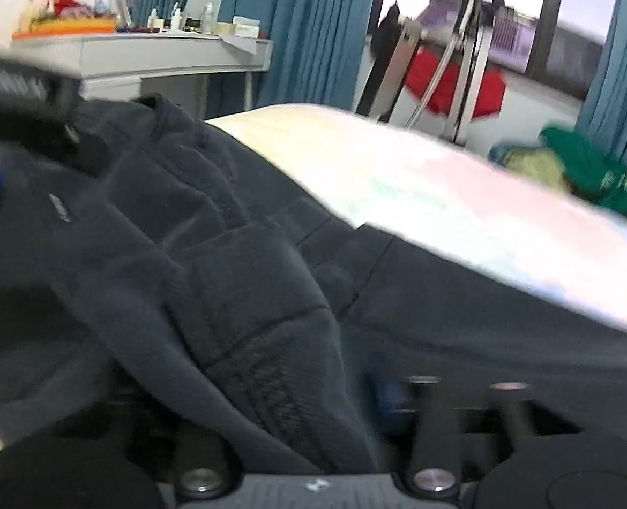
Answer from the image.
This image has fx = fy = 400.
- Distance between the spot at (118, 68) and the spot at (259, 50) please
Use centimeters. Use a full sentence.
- The actual distance between the spot at (118, 68) and the spot at (259, 50) is close to 86.8 cm.
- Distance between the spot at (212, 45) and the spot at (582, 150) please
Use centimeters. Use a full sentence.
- The actual distance between the spot at (212, 45) and the spot at (582, 150) is close to 159.5 cm.
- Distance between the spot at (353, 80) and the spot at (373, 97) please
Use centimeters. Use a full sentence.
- The actual distance between the spot at (353, 80) and the spot at (373, 97) is close to 83.6 cm.
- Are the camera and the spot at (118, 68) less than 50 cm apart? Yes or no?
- No.
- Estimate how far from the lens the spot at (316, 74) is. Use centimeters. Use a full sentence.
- Relative to the camera, the spot at (316, 74) sits at a depth of 190.1 cm.
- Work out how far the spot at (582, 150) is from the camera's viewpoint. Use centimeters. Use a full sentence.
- The estimated depth of the spot at (582, 150) from the camera is 132.0 cm.
